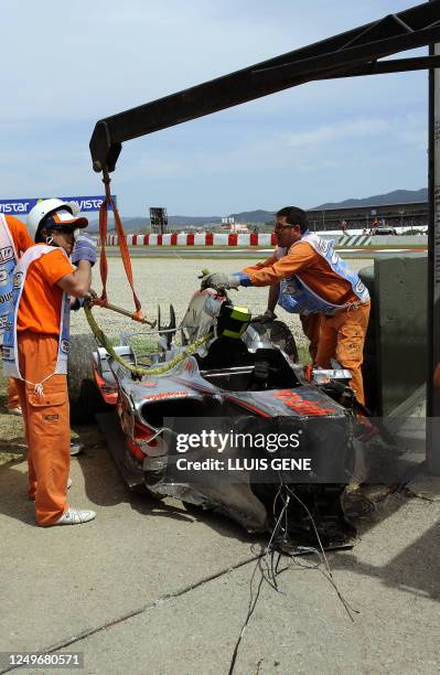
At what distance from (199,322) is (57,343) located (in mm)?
1313

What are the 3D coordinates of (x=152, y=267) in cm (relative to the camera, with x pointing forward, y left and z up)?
(2211, 227, 237)

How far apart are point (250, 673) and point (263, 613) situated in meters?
0.41

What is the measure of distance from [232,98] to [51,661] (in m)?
3.04

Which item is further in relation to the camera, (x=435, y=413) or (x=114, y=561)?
(x=435, y=413)

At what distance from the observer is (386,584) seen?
319 centimetres

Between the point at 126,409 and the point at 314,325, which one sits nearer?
the point at 126,409

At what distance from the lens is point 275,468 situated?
11.5 feet

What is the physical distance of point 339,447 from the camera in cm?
354

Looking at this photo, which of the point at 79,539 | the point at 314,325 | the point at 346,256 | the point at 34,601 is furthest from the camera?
the point at 346,256

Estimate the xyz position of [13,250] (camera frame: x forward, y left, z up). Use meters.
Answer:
(5.23, 1.65, 0.69)

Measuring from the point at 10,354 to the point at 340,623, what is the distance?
7.63 feet

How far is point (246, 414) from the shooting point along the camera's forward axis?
3742 mm

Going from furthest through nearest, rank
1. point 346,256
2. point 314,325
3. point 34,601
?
point 346,256
point 314,325
point 34,601

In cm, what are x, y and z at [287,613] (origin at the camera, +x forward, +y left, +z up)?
(294, -30, -124)

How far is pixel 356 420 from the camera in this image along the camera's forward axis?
426cm

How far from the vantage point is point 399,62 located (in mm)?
3768

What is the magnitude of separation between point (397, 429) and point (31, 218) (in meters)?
3.39

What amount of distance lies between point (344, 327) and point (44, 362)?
2.55 m

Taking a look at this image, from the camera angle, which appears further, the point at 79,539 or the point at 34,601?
the point at 79,539

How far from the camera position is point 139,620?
290cm

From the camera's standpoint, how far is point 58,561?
11.3 ft

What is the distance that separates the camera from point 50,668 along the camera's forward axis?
259 cm
